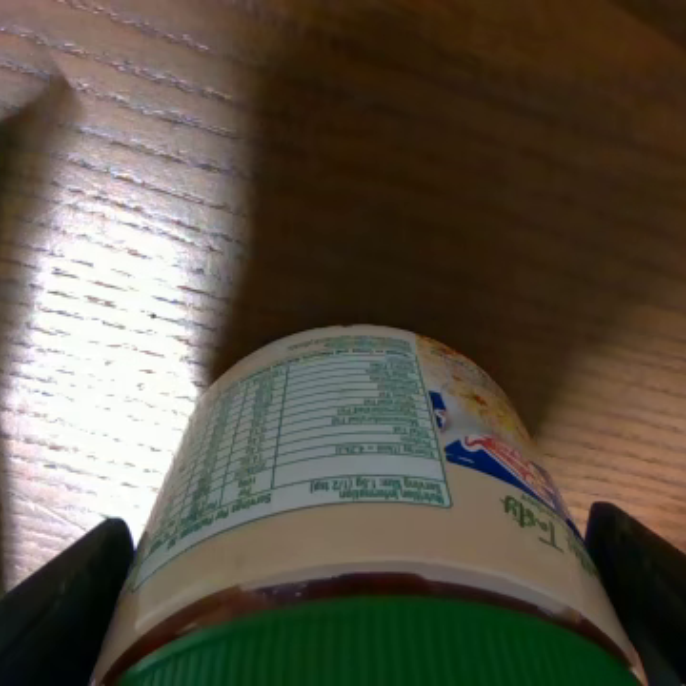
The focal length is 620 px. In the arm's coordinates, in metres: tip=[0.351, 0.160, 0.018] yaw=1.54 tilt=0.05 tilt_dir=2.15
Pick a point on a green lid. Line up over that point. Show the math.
Green lid: pixel (374, 656)
Going straight down, the gripper lands at: (342, 452)
Gap right in the picture ≈ 0.001 m
Gap up in the picture ≈ 0.022 m (measured parallel to the ground, though from here the point appears below the landing spot)
Picture right, in the arm's axes = (cos(yaw), sin(yaw)) = (cos(1.54), sin(1.54)) = (0.031, 1.000)
Picture up, in the arm's axes = (-sin(yaw), cos(yaw)) = (-1.000, 0.031)
Move = gap right * picture right + gap up * picture up = 0.001 * (0.031, 1.000) + 0.022 * (-1.000, 0.031) = (-0.022, 0.002) m
Goal = tip + move = (0.351, 0.160) + (-0.022, 0.002) = (0.329, 0.162) m
Length of the move = sqrt((-0.022)^2 + 0.002^2) = 0.022 m
Lined up to begin with (within 0.02 m)? 0.022 >= 0.02, so no
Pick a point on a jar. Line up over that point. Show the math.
Jar: pixel (353, 448)
Going straight down, the gripper lands at: (342, 452)
Gap right in the picture ≈ 0.001 m
Gap up in the picture ≈ 0.027 m
Picture right, in the arm's axes = (cos(yaw), sin(yaw)) = (cos(1.54), sin(1.54)) = (0.031, 1.000)
Picture up, in the arm's axes = (-sin(yaw), cos(yaw)) = (-1.000, 0.031)
Move = gap right * picture right + gap up * picture up = 0.001 * (0.031, 1.000) + 0.027 * (-1.000, 0.031) = (-0.027, 0.002) m
Goal = tip + move = (0.351, 0.160) + (-0.027, 0.002) = (0.324, 0.162) m
Length of the move = sqrt((-0.027)^2 + 0.002^2) = 0.027 m
Lined up to begin with (within 0.02 m)? 0.027 >= 0.02, so no
